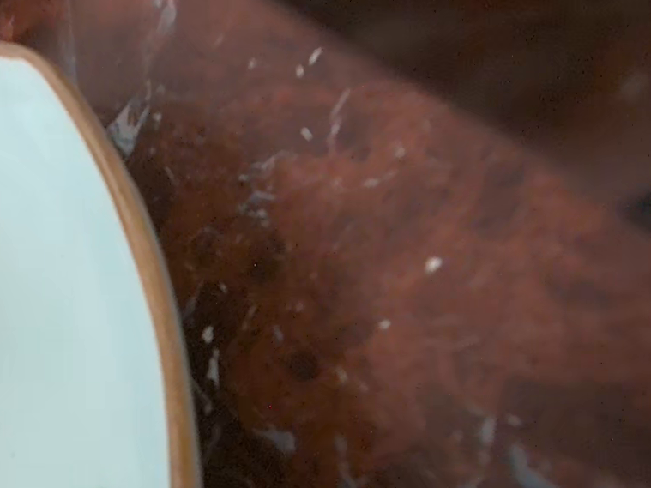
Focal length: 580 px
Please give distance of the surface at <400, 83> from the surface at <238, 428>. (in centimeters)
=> 5.1cm
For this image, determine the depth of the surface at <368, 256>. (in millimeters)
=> 85mm
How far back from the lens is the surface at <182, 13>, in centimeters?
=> 11.3cm
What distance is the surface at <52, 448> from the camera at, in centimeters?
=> 10.5cm
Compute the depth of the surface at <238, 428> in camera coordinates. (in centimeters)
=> 9.2cm
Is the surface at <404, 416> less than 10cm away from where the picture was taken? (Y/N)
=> Y
